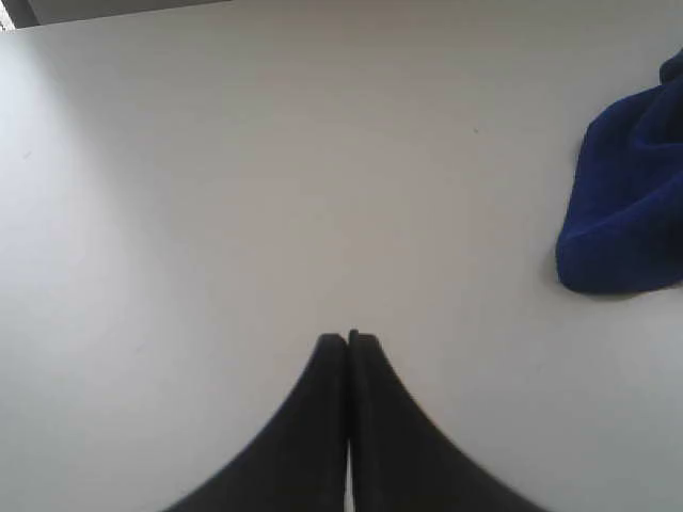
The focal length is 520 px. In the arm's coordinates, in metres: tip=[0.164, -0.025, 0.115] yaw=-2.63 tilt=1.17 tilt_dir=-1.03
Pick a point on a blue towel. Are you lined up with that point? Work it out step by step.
Blue towel: pixel (631, 203)
Spot straight below the gripper: below the picture
Offset right in the picture ≈ 0.167 m
Offset up in the picture ≈ 0.178 m
Picture right, in the arm's axes = (cos(yaw), sin(yaw)) = (cos(-2.63), sin(-2.63)) = (-0.872, -0.490)
Picture up, in the arm's axes = (-sin(yaw), cos(yaw)) = (0.490, -0.872)
Move = offset right × picture right + offset up × picture up = 0.167 × (-0.872, -0.490) + 0.178 × (0.490, -0.872) = (-0.058, -0.237) m
New position = tip + move = (0.164, -0.025) + (-0.058, -0.237) = (0.106, -0.262) m
Length of the move = √((-0.058)² + (-0.237)²) = 0.244 m
Lined up (within 0.02 m)? 0.244 ≥ 0.02, so no
